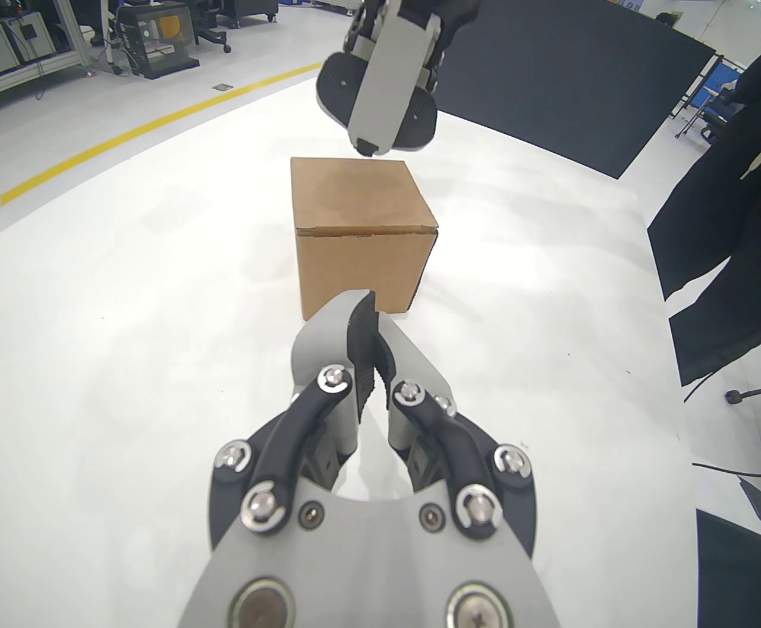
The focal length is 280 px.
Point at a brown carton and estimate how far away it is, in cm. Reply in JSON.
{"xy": [365, 225], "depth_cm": 15.8}
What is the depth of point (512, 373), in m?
0.211
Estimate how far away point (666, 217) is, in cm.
60.1
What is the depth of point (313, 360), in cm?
9.4
